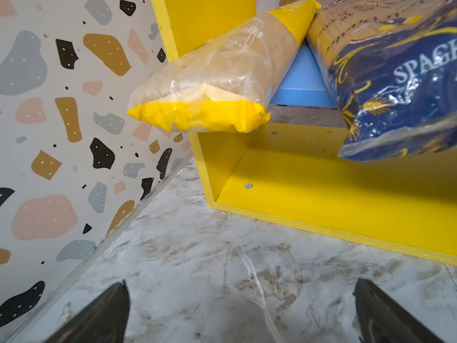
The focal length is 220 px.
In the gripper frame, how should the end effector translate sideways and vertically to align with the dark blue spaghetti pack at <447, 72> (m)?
The alignment correction needed for the dark blue spaghetti pack at <447, 72> in the end effector's frame is 0.068 meters to the right and 0.081 meters up.
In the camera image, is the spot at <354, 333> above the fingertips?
No.
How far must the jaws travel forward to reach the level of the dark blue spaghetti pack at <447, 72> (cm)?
The along-axis distance from the fingertips to the dark blue spaghetti pack at <447, 72> works out to 1.7 centimeters.
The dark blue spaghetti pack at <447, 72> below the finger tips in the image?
No.
